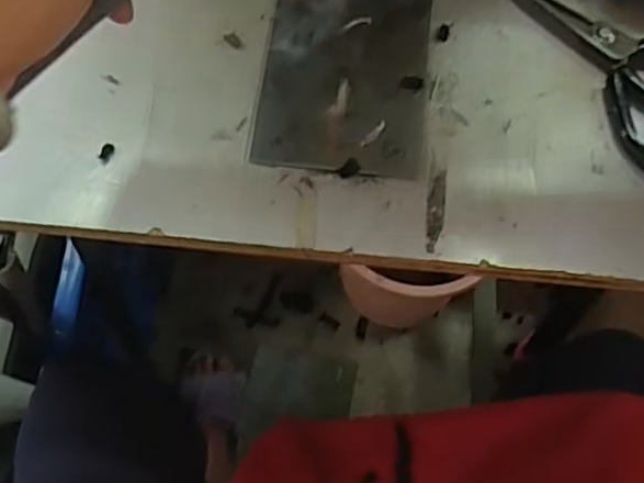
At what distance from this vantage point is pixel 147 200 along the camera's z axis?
1.208 feet

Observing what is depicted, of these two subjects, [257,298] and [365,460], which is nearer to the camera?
[365,460]

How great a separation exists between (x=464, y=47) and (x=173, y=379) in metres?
0.698

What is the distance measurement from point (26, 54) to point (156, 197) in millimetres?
132

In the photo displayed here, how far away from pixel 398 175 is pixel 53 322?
1.271ft

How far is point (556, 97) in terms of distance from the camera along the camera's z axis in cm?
40.1

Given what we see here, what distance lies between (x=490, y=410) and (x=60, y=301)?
1.254 ft

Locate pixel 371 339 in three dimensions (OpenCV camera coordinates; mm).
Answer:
(71, 143, 1032)

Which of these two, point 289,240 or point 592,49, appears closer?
point 289,240

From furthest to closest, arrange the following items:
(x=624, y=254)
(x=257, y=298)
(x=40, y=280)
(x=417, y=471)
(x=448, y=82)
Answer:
(x=257, y=298), (x=40, y=280), (x=417, y=471), (x=448, y=82), (x=624, y=254)

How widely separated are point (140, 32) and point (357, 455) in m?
0.350

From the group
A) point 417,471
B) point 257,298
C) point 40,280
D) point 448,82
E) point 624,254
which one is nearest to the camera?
point 624,254

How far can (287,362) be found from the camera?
2.704 ft

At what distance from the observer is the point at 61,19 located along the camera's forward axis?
0.249 m

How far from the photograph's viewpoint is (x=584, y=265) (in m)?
0.360

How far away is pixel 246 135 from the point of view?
1.277 ft

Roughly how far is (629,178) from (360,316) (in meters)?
0.682

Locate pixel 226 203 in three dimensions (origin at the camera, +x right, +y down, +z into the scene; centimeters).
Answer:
(-5.1, -2.0, 37.3)

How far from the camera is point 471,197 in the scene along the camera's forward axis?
1.227 ft

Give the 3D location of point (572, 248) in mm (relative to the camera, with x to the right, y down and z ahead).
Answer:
(127, 4, 363)

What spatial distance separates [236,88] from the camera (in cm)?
40.3

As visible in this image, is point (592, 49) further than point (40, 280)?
No

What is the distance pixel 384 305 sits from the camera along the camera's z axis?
3.398 feet
